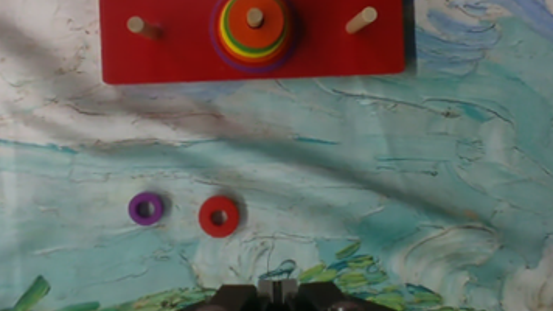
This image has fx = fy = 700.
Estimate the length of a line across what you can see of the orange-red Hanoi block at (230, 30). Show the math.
True size ≈ 17.8 cm
Edges: (102, 34), (403, 25)
Size in the image = √((403 − 102)² + (34 − 25)²) = 301 px
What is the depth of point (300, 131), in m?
0.425
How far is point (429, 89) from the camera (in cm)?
43.1
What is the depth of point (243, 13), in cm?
37.2
